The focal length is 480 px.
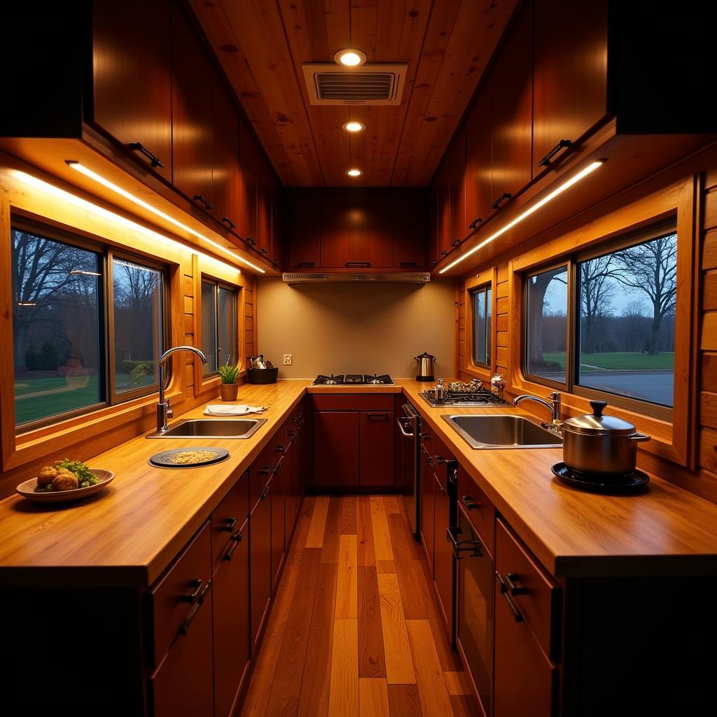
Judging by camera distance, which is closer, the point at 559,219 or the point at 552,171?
the point at 552,171

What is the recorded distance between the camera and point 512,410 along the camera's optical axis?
268cm

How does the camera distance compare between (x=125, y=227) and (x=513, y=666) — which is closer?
(x=513, y=666)

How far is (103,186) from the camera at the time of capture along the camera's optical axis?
5.29 ft

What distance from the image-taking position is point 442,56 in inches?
86.7

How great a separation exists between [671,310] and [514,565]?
1062 mm

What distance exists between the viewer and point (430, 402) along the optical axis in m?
2.92

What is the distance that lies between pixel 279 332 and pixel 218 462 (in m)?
2.98

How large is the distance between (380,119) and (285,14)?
3.44ft

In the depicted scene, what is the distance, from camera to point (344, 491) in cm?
409

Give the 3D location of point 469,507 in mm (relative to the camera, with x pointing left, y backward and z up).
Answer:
(-393, -1705, -530)

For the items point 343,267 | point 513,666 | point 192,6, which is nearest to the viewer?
point 513,666

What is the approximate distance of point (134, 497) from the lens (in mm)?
1342

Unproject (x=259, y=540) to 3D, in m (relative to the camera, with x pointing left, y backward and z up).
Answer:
(0.42, -2.05, -0.78)

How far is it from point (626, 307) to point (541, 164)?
0.80 meters

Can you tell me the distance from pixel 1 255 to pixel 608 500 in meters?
1.79

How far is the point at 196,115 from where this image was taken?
201 cm

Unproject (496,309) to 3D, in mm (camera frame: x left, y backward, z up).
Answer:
(-952, -3328, 337)

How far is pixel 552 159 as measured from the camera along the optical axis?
1.50m

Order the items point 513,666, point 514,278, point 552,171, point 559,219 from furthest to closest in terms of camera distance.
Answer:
point 514,278
point 559,219
point 552,171
point 513,666

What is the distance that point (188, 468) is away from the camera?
5.32 ft

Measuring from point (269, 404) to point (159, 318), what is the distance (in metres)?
0.83

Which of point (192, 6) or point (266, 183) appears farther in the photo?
point (266, 183)
